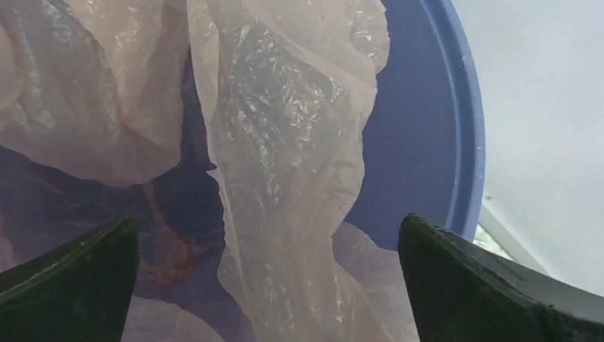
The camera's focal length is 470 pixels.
d_depth(the spot at (413, 9), the bag seen at (283, 105)) (millimeters): 81
the spot at (492, 28) or the spot at (392, 0) in front: spot at (392, 0)
3D distance between the bag seen at (283, 105) and the spot at (413, 9) (millimeters): 113
camera depth of the spot at (460, 209) (millimeters): 211
the spot at (268, 294) camera depth (millimeters): 139
